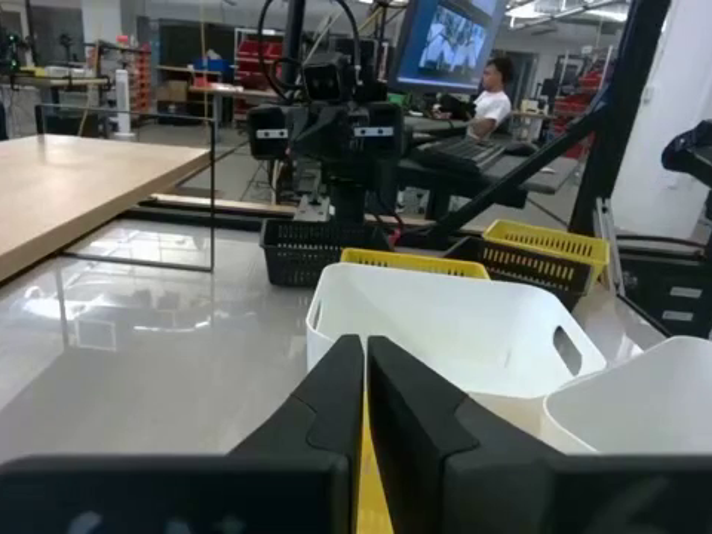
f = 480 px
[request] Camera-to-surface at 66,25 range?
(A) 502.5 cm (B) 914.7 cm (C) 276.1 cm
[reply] C
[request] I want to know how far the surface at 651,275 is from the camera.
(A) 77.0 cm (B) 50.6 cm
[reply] A
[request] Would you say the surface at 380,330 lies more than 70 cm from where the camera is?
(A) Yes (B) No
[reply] B
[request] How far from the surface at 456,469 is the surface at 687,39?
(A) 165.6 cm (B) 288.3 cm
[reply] B
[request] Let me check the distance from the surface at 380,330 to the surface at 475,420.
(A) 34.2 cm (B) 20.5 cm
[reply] A
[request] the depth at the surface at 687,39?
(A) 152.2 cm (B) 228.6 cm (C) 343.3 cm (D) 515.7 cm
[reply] B
